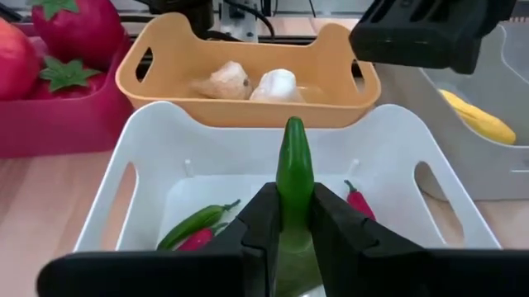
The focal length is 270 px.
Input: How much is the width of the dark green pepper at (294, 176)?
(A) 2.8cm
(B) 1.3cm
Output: (B) 1.3cm
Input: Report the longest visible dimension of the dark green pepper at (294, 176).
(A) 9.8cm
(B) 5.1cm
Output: (B) 5.1cm
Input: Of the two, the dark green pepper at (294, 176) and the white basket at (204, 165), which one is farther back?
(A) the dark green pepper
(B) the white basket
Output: (B) the white basket
